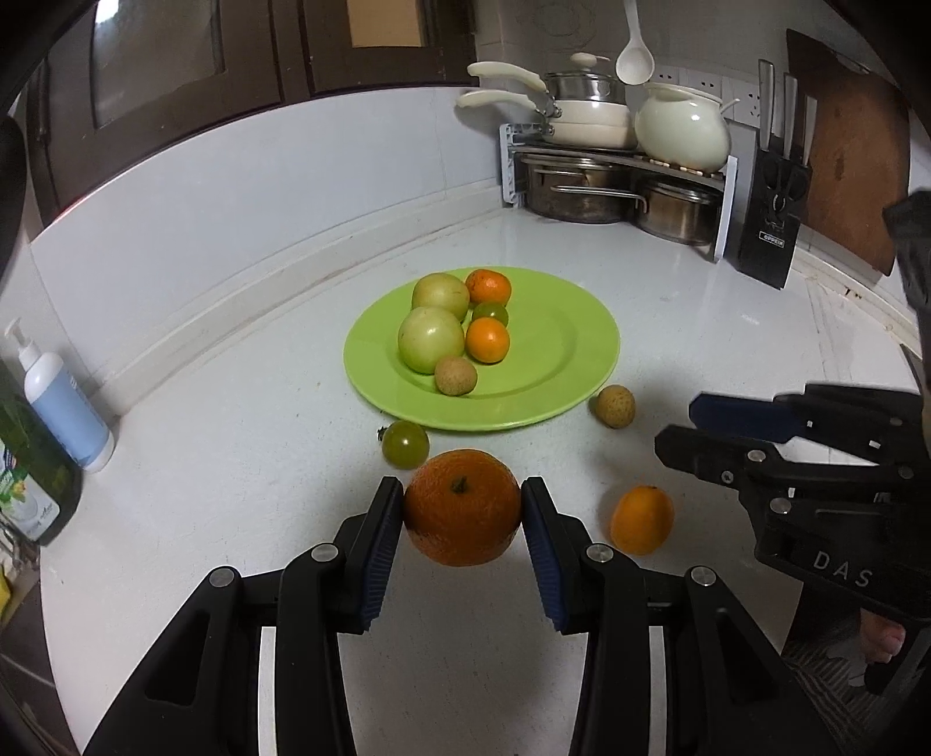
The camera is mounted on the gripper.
By my estimate, the green tomato at pixel (405, 445) is 19.5 cm from the camera.
Of the pair the brown fruit at pixel (464, 497) and the green plate at pixel (564, 334), the one farther out is the green plate.
The real width of the brown fruit at pixel (464, 497) is roughly 3.6 cm.
A grasp on the green tomato at pixel (405, 445) requires a jaw opening of about 2.7 cm.
